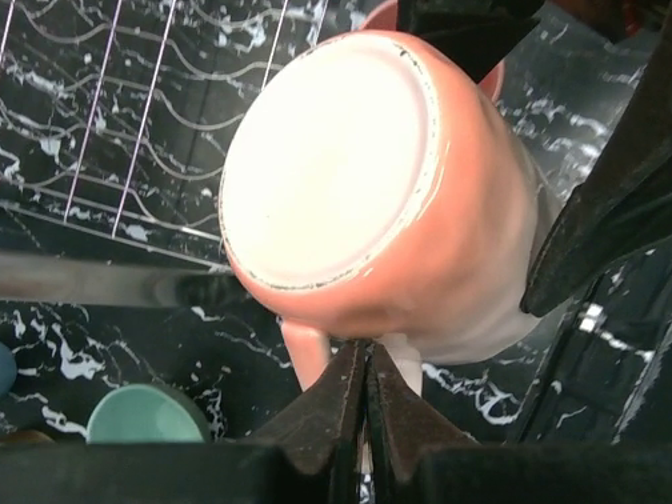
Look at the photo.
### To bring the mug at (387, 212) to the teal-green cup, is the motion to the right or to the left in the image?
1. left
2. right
1

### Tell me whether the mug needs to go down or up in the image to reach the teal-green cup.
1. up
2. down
2

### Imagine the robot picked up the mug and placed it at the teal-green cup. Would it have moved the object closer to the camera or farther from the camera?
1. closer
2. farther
2

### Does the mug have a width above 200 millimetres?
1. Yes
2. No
2

